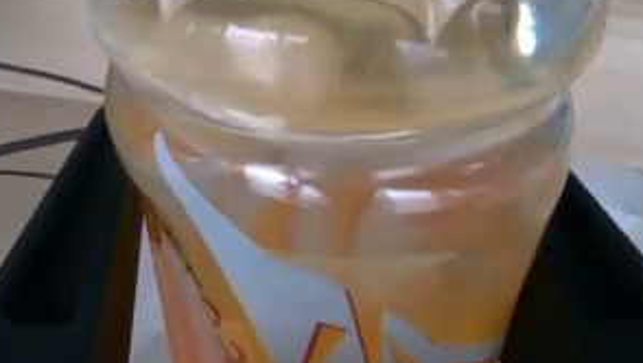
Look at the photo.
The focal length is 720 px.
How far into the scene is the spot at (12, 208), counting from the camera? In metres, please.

0.376 metres

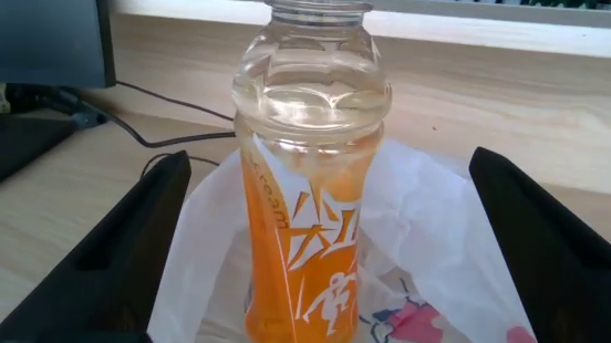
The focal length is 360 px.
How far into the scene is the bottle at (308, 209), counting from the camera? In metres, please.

0.147 metres

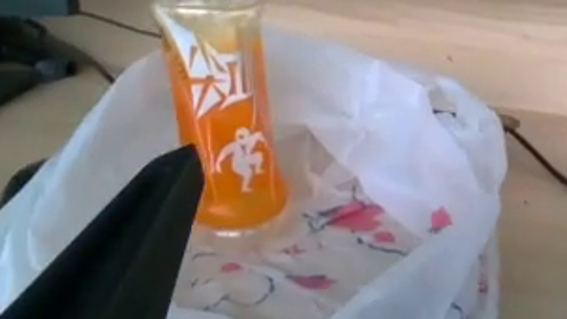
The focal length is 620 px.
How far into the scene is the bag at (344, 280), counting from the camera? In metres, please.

0.373 metres

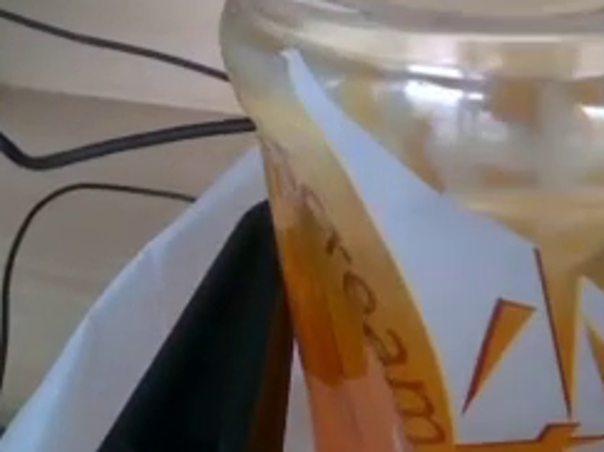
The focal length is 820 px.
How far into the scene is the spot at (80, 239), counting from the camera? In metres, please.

0.355 metres

